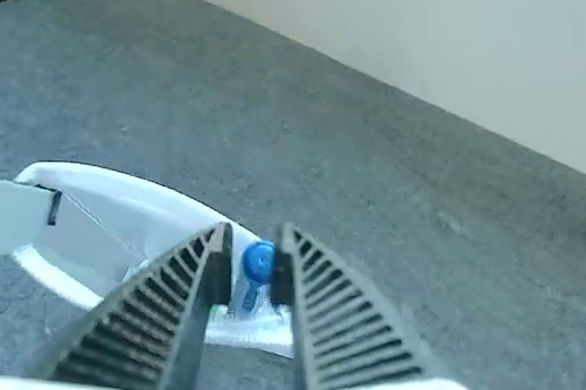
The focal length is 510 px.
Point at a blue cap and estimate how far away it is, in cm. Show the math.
Pixel: (258, 258)
Endpoints: (258, 241), (258, 284)
Apparent size = 284 - 241 = 43 px
Physical size: about 1.0 cm
Distance = focal length * physical size / apparent size = 510 * 1.0 / 43 = 11.9 cm
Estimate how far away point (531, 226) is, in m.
0.42
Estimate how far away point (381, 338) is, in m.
0.09
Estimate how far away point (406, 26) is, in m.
0.49
